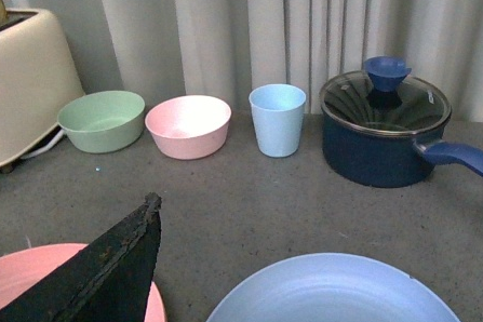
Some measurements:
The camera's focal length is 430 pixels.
range to the blue plate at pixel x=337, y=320 = 37.6 cm.
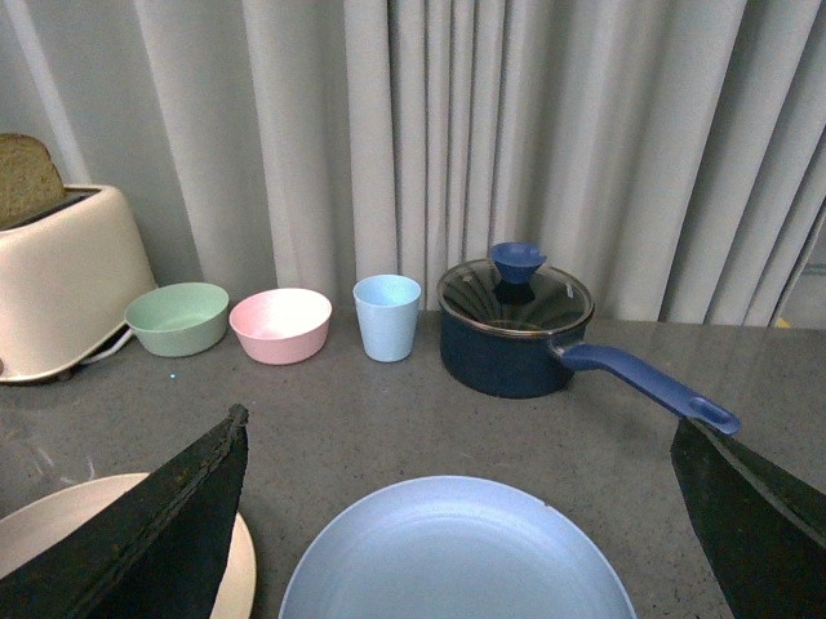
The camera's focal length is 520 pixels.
range to the blue plate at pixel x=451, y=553 = 37.9 cm.
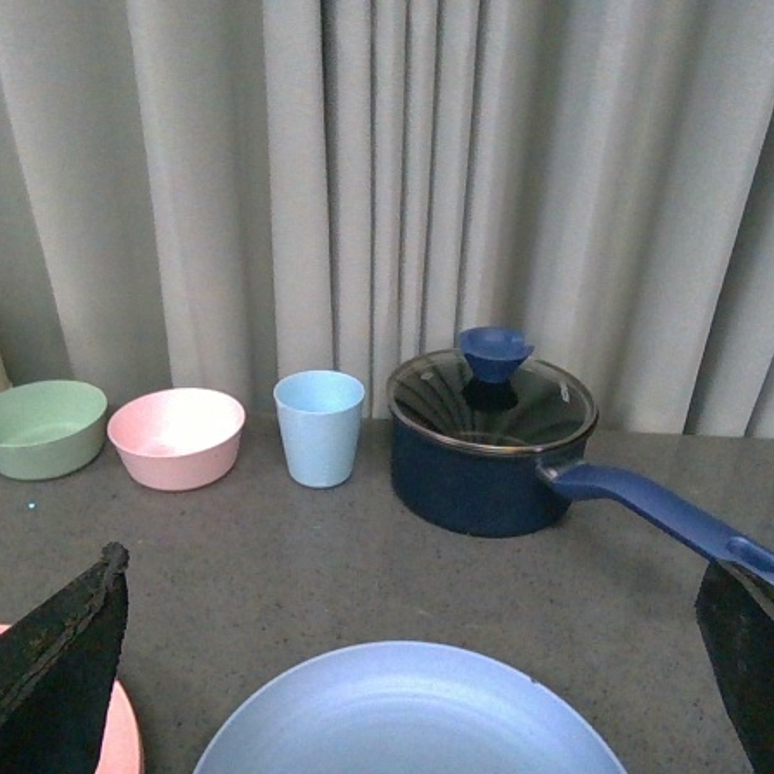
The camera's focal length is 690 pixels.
range to the light blue plate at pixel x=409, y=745 = 37.7 cm.
